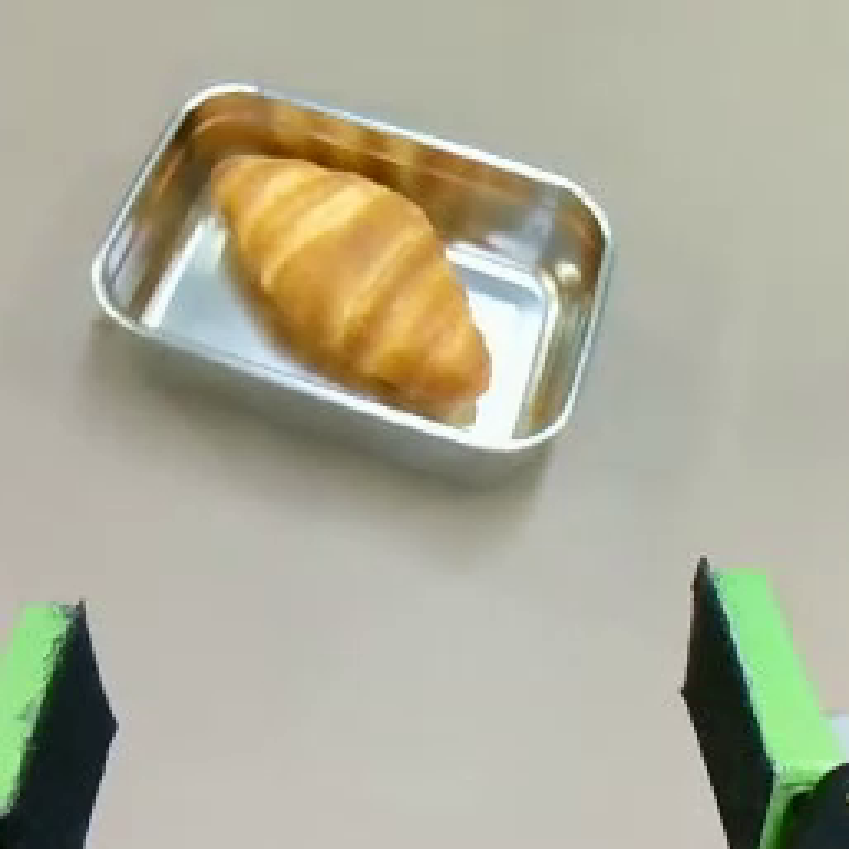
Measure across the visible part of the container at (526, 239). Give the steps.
Real span ≈ 12.4 cm
Edges: (306, 419), (402, 131)
Span in pixels = √((402 - 306)² + (419 - 131)²) = 304 px
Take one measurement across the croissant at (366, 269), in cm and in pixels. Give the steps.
Real span ≈ 7.1 cm
Edges: (281, 325), (430, 228)
Span in pixels = √((430 - 281)² + (325 - 228)²) = 178 px
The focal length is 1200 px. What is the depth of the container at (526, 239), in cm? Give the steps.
Depth = focal length × real span / span in pixels = 1200 × 12.4 / 304 = 48.9 cm
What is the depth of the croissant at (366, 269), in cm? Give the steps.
Depth = focal length × real span / span in pixels = 1200 × 7.1 / 178 = 47.9 cm
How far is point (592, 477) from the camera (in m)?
0.470
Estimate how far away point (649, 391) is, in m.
0.495
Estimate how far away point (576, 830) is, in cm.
39.1
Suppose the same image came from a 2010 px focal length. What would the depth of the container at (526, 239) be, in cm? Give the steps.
Depth = focal length × real span / span in pixels = 2010 × 12.4 / 304 = 82.0 cm
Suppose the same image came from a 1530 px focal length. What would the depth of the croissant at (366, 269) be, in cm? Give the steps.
Depth = focal length × real span / span in pixels = 1530 × 7.1 / 178 = 61.0 cm
